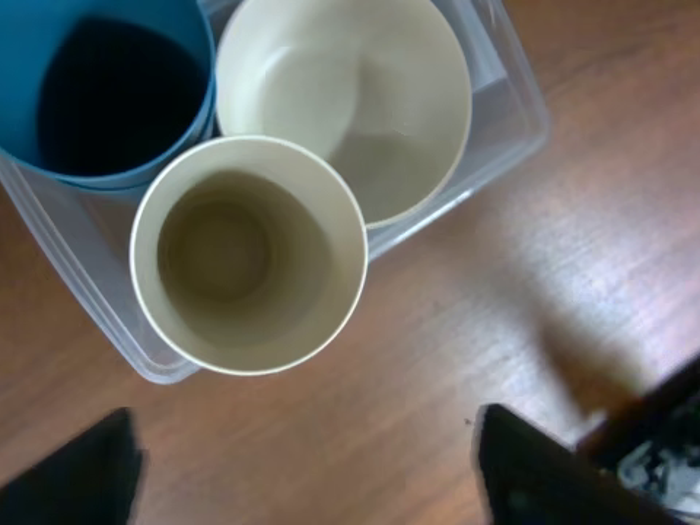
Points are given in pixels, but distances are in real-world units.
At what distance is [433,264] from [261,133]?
18.6 centimetres

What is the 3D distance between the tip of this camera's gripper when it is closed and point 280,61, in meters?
0.309

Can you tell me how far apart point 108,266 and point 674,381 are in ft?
1.805

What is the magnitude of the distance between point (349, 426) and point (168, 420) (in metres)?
0.151

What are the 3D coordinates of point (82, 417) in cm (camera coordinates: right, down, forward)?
(-20.8, 12.1, 35.0)

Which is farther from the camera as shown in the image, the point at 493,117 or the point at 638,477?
the point at 638,477

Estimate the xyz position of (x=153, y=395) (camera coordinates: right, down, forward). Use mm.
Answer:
(-156, 106, 365)

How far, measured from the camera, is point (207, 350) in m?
0.197

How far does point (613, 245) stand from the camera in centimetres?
47.5

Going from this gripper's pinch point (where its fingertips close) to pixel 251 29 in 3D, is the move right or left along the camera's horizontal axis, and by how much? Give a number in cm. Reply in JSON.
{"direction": "left", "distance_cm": 5.5}

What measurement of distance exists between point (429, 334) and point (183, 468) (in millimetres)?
237

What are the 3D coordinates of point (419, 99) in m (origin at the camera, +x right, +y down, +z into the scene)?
(0.050, -0.119, 0.350)

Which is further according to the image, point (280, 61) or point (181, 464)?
point (181, 464)

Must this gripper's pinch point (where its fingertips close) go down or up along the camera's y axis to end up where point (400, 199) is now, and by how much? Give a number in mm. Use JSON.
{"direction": "up", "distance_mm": 77}

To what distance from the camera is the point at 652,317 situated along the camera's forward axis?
49.3cm

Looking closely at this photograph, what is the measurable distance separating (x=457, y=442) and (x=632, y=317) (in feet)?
0.710

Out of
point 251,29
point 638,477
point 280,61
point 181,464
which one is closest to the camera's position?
point 251,29

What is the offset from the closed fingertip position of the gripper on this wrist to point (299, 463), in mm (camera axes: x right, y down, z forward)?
(-35, 137, 306)

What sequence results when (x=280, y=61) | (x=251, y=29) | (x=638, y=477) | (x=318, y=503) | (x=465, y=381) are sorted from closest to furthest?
1. (x=251, y=29)
2. (x=280, y=61)
3. (x=318, y=503)
4. (x=465, y=381)
5. (x=638, y=477)

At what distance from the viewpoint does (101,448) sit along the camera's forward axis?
7.6 cm

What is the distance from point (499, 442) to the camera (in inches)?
3.51

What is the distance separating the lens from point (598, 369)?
479 mm

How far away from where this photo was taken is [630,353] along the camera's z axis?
48.8cm

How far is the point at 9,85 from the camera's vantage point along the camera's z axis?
7.09 inches

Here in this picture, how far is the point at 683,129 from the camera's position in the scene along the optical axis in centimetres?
48.9

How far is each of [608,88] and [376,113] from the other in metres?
0.247

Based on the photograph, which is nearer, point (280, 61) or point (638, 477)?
point (280, 61)
